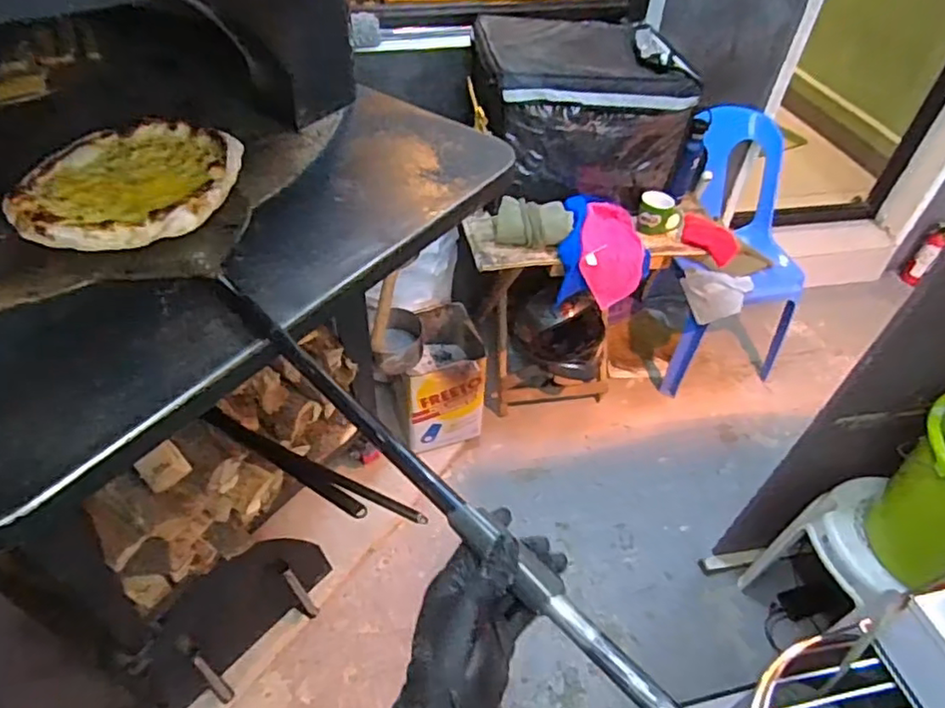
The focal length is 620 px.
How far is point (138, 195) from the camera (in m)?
0.779
